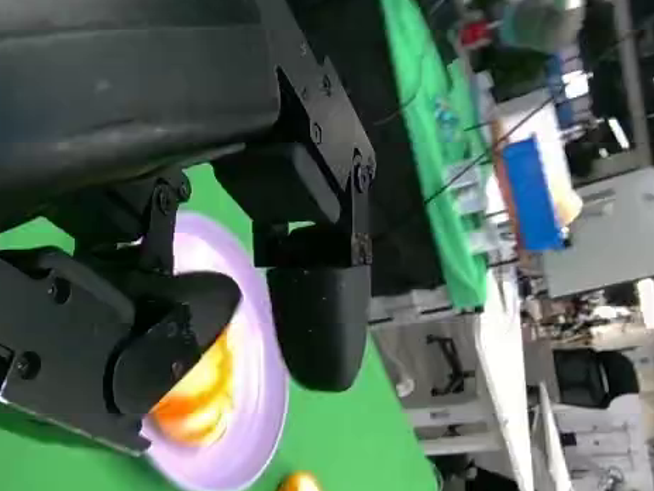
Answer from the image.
Query: closer one? the spot at [299, 409] / the plate located at [257, 433]
(1) the plate located at [257, 433] (2) the spot at [299, 409]
Result: 1
Query: Which one's further back, the spot at [532, 144] or the spot at [398, 160]?
(1) the spot at [532, 144] (2) the spot at [398, 160]
Result: 1
Query: How far off is the spot at [460, 202] from whoever took this picture?
(1) 1114 mm (2) 547 mm
Result: 1
Query: Work out how far the spot at [440, 89] is from the camera's viewpoint.
(1) 1175 mm (2) 1714 mm
Result: 1
Query: Say whether the spot at [533, 175] is located less than 2000 mm from the camera that shot this.
(1) No (2) Yes
Result: 2
Query: How far away does the spot at [478, 260] sit from the point where this was shot?
(1) 1154 mm (2) 804 mm
Result: 1
